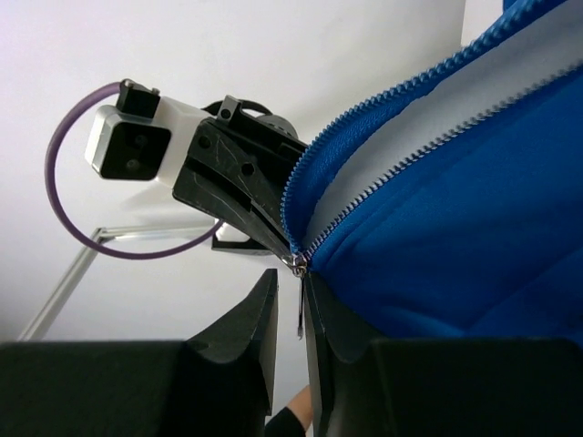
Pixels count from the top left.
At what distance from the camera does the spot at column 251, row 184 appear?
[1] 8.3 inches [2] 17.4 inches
[1] 8.3 inches
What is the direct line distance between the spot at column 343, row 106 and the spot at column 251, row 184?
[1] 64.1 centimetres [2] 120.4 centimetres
[1] 64.1 centimetres
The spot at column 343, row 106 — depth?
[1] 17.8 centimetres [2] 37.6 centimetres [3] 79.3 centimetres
[3] 79.3 centimetres
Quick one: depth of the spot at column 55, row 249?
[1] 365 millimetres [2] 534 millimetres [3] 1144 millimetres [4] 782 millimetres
[3] 1144 millimetres
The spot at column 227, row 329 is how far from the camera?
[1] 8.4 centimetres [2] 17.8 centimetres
[1] 8.4 centimetres
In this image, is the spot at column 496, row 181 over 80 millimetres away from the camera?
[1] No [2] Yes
[2] Yes
